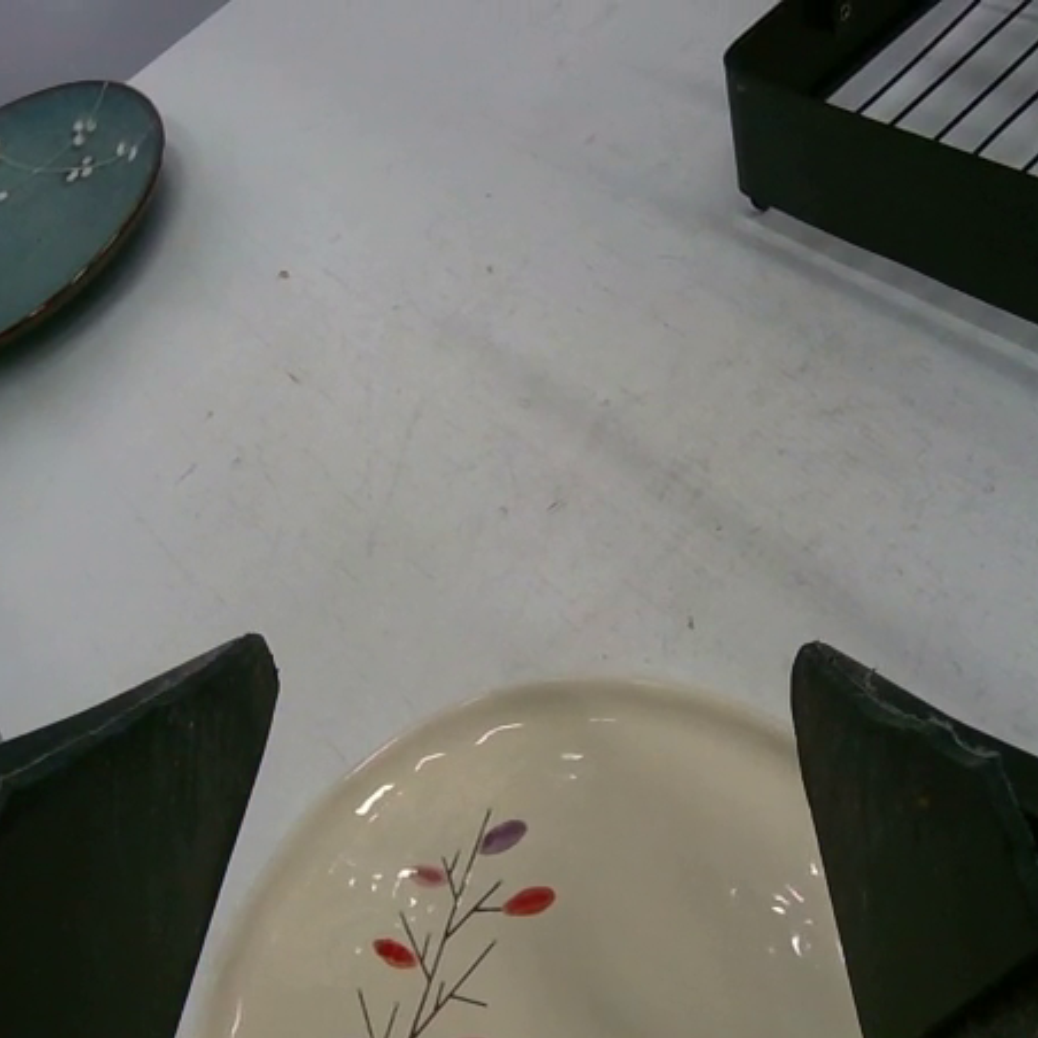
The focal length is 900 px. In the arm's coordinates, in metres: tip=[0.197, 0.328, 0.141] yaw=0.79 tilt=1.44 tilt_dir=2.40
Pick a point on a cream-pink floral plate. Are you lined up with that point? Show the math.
Cream-pink floral plate: at (559, 896)
Going straight down, the gripper lands at: (666, 842)
Gap right in the image ≈ -0.030 m
Gap up in the image ≈ -0.013 m
Image right, in the arm's axes = (cos(yaw), sin(yaw)) = (cos(0.79), sin(0.79)) = (0.704, 0.710)
Image up, in the arm's axes = (-sin(yaw), cos(yaw)) = (-0.710, 0.704)
Move = gap right × image right + gap up × image up = -0.030 × (0.704, 0.710) + (-0.013) × (-0.710, 0.704) = (-0.012, -0.030) m
New position = tip + move = (0.197, 0.328) + (-0.012, -0.030) = (0.185, 0.298) m
Distance to move = √((-0.012)² + (-0.030)²) = 0.032 m
Lined up (within 0.02 m)? 0.032 ≥ 0.02, so no
